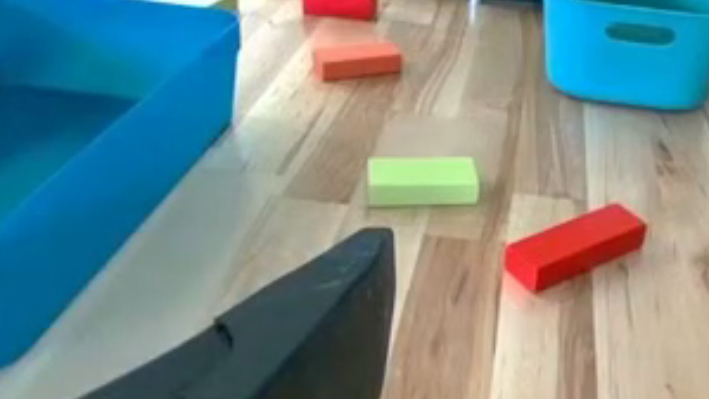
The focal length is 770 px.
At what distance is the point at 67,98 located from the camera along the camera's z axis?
0.538 meters

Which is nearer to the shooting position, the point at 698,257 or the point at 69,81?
the point at 698,257

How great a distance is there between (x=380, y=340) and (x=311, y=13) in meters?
0.607

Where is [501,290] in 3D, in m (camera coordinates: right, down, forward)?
(0.071, 0.044, 0.367)

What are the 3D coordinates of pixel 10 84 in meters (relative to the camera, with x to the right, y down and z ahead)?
(-0.221, -0.077, 0.552)

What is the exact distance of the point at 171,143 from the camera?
16.97 inches

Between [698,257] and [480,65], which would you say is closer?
[698,257]

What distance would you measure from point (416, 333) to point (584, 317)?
79 mm

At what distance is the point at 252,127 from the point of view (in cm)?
50.7

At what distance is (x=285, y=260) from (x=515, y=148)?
173 mm

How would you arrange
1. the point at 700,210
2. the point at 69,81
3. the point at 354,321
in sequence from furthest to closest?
the point at 69,81 > the point at 700,210 > the point at 354,321

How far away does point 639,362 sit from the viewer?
32.4 centimetres

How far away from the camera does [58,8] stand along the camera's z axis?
1.712 feet

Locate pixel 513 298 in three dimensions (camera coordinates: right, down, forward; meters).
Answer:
(0.076, 0.047, 0.364)

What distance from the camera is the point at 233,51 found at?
48.9 cm

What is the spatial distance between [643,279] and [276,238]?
18.7 cm

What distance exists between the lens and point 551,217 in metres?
0.418

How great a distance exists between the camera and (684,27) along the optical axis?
0.475 metres

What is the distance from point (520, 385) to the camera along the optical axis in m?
0.318

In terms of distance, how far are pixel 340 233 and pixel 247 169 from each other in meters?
0.084

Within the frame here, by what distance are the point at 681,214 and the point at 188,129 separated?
0.282m

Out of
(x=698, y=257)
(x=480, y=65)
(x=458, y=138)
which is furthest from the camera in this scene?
(x=480, y=65)

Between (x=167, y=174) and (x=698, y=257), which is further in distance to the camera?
(x=167, y=174)
